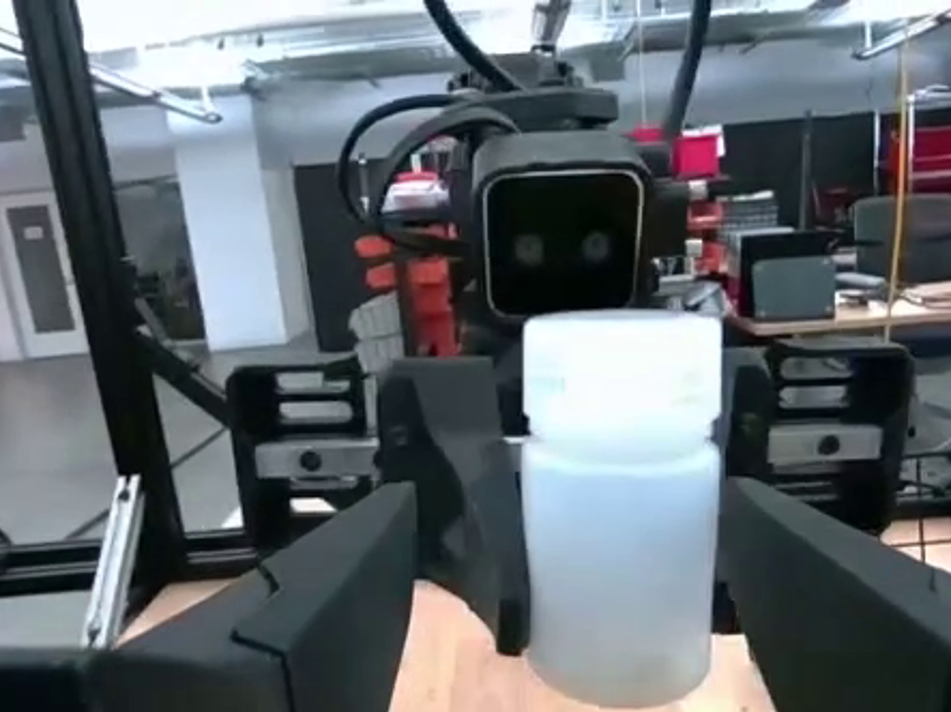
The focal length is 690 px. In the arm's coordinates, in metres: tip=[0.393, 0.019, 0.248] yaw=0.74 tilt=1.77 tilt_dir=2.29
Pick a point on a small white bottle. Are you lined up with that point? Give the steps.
Small white bottle: pixel (621, 365)
Spot straight below the gripper: (566, 505)
Gap right in the picture ≈ 0.009 m
Gap up in the picture ≈ -0.003 m
Picture right, in the arm's axes = (cos(yaw), sin(yaw)) = (cos(0.74), sin(0.74)) = (0.738, 0.674)
Picture up, in the arm's axes = (-sin(yaw), cos(yaw)) = (-0.674, 0.738)
Move = gap right * picture right + gap up * picture up = 0.009 * (0.738, 0.674) + (-0.003) * (-0.674, 0.738) = (0.009, 0.004) m
Goal = tip + move = (0.393, 0.019) + (0.009, 0.004) = (0.402, 0.023) m
Length of the move = sqrt(0.009^2 + 0.004^2) = 0.010 m
Lined up (within 0.02 m)? 0.010 < 0.02, so yes
